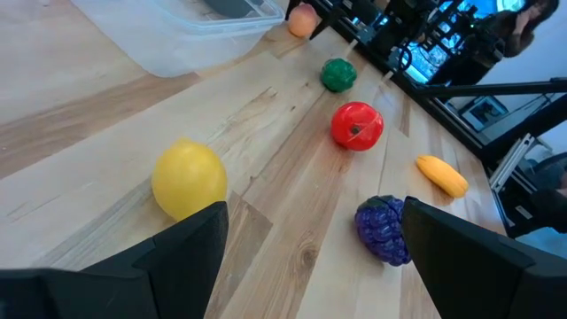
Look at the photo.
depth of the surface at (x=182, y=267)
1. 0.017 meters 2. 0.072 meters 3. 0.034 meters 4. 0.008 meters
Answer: 2
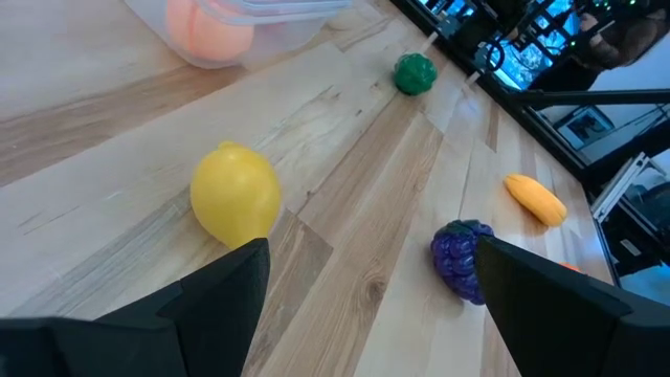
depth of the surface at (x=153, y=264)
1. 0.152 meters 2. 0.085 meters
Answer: 1
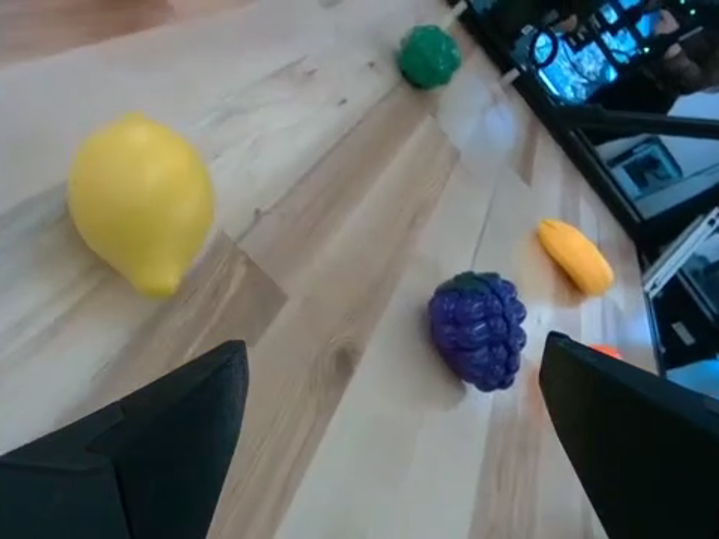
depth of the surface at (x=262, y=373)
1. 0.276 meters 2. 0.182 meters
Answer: 2
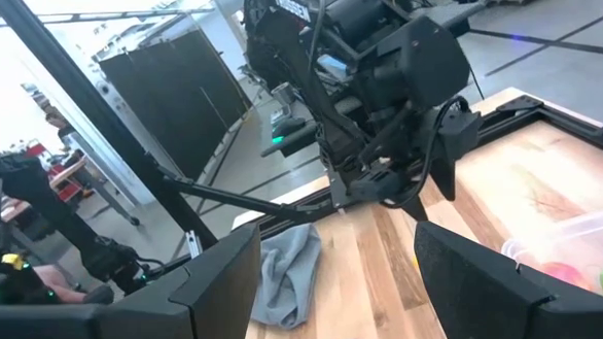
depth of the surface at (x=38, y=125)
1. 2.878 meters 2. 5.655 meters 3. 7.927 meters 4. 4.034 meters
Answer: 4
